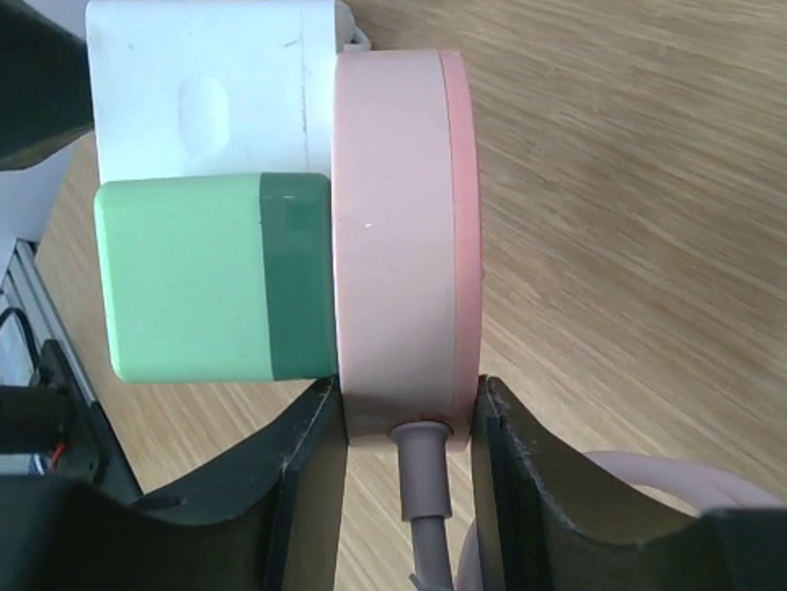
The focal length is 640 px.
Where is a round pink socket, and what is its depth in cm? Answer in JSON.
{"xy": [397, 222], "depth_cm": 11.8}
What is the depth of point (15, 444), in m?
0.555
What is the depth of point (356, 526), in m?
0.336
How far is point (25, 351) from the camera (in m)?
0.711
